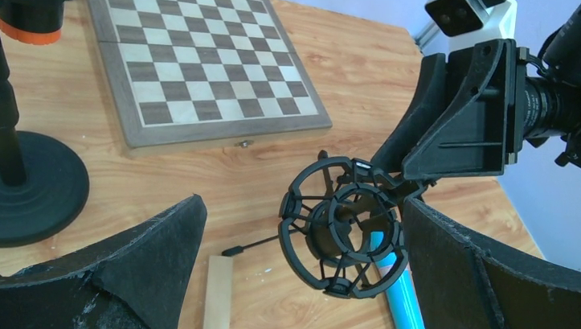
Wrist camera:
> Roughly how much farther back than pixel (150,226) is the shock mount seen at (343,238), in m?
0.114 m
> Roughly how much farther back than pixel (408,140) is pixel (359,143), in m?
0.289 m
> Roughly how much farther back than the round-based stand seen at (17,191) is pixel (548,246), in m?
0.417 m
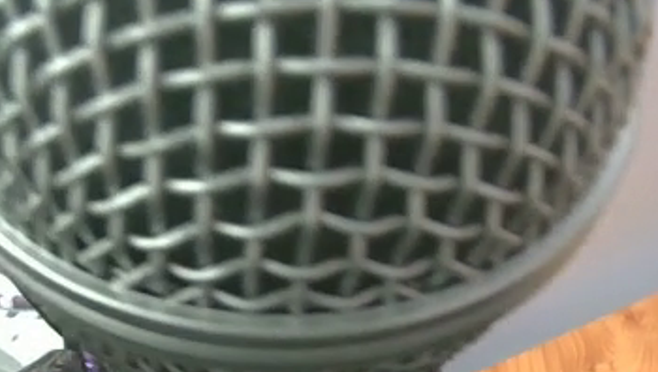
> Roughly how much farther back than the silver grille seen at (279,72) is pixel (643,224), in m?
0.671 m
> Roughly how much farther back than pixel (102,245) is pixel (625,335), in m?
0.627 m
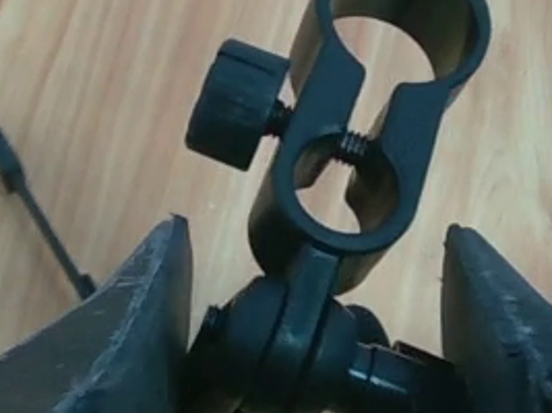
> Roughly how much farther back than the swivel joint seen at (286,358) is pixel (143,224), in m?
0.198 m
